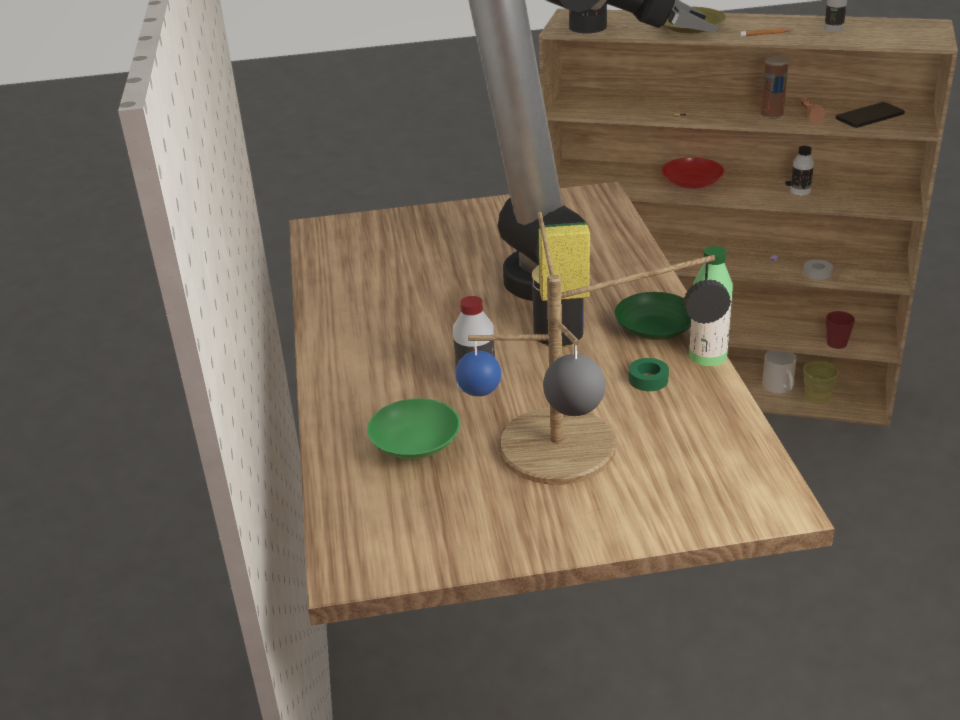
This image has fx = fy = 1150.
how far away is the roll of tape from the camera in this shot
I need it in feet. Tell me briefly. Answer: Looks like 5.2 feet.
Hey, how wide's the bowl at [413, 428]? I need it in feet. Answer in a sentence. Answer: It's about 0.4 feet across.
Teleop here, how wide is the ball at [574, 385] so I can set the jaws? I need it in feet. Tell me briefly. Answer: Around 0.2 feet across.
How much is the width of the cap? I need it in feet. Answer in a sentence. Answer: That'd be about 0.2 feet.
Can you estimate how far the roll of tape at [648, 380] is from the ball at [574, 385]? I need it in feet. Answer in a sentence. Answer: It's about 1.3 feet.
